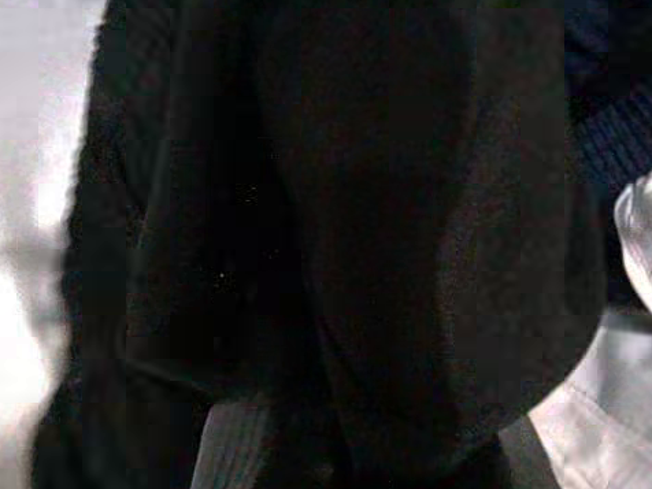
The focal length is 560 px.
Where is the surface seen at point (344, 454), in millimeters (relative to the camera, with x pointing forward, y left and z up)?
(56, -2, -21)

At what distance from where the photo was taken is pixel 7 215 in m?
0.30

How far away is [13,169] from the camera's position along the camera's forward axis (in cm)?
29.1

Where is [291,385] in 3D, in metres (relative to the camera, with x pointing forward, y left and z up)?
(0.060, 0.004, -0.015)

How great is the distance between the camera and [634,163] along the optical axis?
22.7 cm

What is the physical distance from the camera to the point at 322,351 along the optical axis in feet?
0.20

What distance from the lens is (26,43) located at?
272mm

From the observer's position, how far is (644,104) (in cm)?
22.3

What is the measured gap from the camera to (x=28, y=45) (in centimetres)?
27.3

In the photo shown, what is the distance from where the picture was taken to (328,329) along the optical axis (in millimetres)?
59

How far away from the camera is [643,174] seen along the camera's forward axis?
226mm
